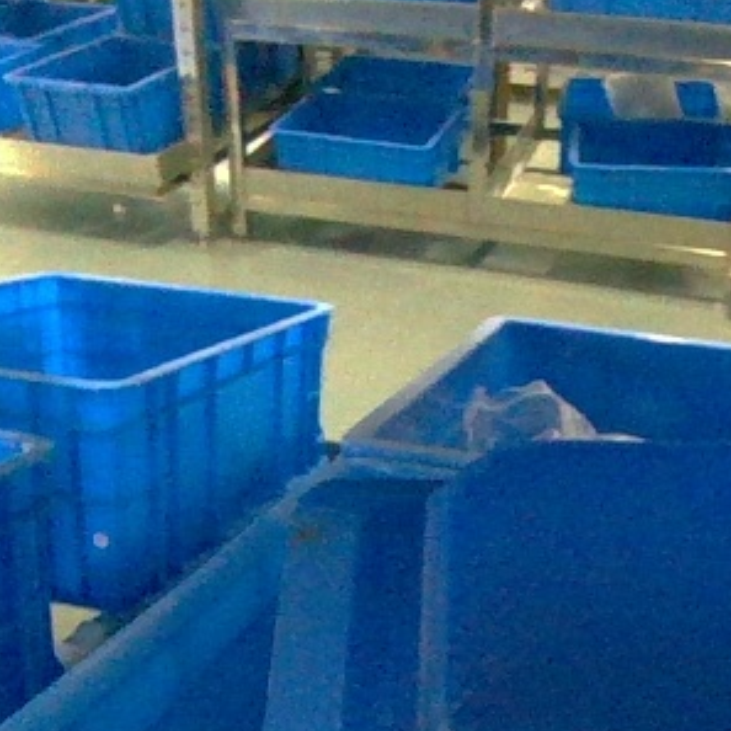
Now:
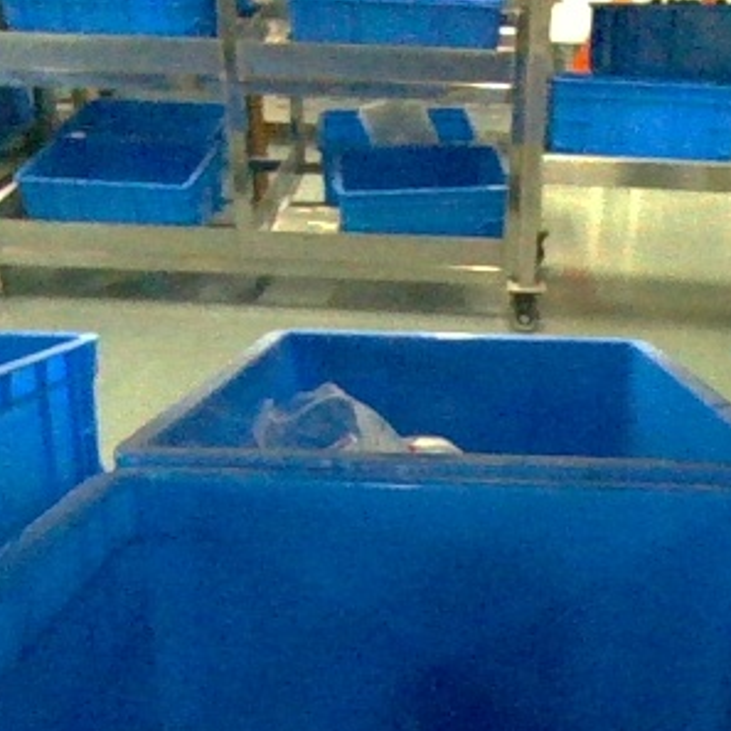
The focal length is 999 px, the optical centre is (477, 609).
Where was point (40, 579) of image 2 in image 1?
[273, 561]
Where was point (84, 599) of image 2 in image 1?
hidden
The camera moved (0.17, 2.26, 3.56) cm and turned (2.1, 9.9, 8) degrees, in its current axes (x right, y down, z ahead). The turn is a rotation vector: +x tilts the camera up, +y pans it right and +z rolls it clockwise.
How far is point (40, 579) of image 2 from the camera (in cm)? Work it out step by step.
Same point in image 1: (273, 561)
Lens distortion: small
Corrected for the turn = (273, 561) rotated by (-2.1, -9.9, -8) degrees = (83, 639)
Parallax in y = 639 - 579 = 60 px
Pixels from centre = 639 - 609 = 30 px
Depth = (focal length * move down - pixels from centre * move ahead) / parallax = (999 * 2.26 - 30 * 3.56) / 60 = (2257.74 - 106.8) / 60 = 2150.94 / 60 = 35.8 cm
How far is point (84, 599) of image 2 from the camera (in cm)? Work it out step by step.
Same point in image 1: hidden, so can't triangulate
Depth by eye: about 40.1 cm
